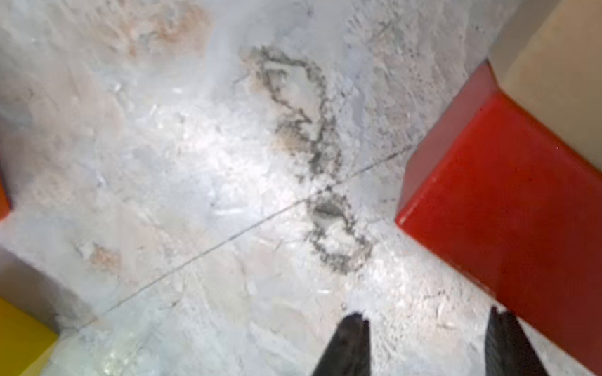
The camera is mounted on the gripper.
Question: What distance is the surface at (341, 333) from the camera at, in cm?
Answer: 9.2

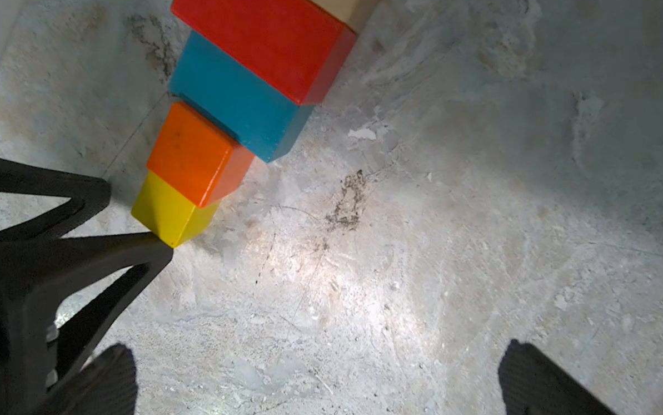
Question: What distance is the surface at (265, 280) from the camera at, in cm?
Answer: 17.6

